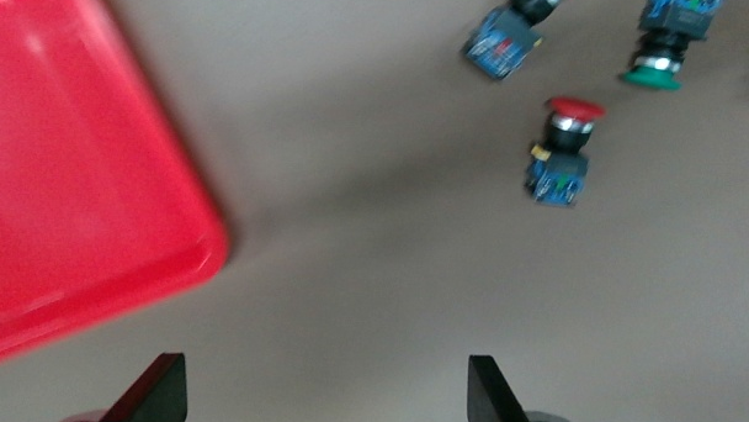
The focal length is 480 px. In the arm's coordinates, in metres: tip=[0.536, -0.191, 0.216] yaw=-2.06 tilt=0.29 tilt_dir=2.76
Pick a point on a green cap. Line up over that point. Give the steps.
Green cap: at (648, 77)
Going straight down, the gripper lands at: (334, 159)
Gap right in the picture ≈ 0.224 m
Gap up in the picture ≈ 0.062 m
Picture right, in the arm's axes = (cos(yaw), sin(yaw)) = (cos(-2.06), sin(-2.06)) = (-0.470, -0.883)
Picture up, in the arm's axes = (-sin(yaw), cos(yaw)) = (0.883, -0.470)
Move = gap right * picture right + gap up * picture up = 0.224 * (-0.470, -0.883) + 0.062 * (0.883, -0.470) = (-0.051, -0.227) m
Target = tip + move = (0.536, -0.191) + (-0.051, -0.227) = (0.485, -0.418) m
Length of the move = sqrt((-0.051)^2 + (-0.227)^2) = 0.233 m
Lined up before the move (within 0.02 m)? 0.233 >= 0.02, so no
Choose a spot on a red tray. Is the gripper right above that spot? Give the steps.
Red tray: at (90, 221)
Going straight down, the gripper lands at: (334, 159)
Gap right in the picture ≈ -0.197 m
Gap up in the picture ≈ -0.045 m
Picture right, in the arm's axes = (cos(yaw), sin(yaw)) = (cos(-2.06), sin(-2.06)) = (-0.470, -0.883)
Picture up, in the arm's axes = (-sin(yaw), cos(yaw)) = (0.883, -0.470)
Move = gap right * picture right + gap up * picture up = -0.197 * (-0.470, -0.883) + (-0.045) * (0.883, -0.470) = (0.053, 0.195) m
Target = tip + move = (0.536, -0.191) + (0.053, 0.195) = (0.589, 0.004) m
Length of the move = sqrt(0.053^2 + 0.195^2) = 0.202 m
Lined up (within 0.02 m)? 0.202 >= 0.02, so no
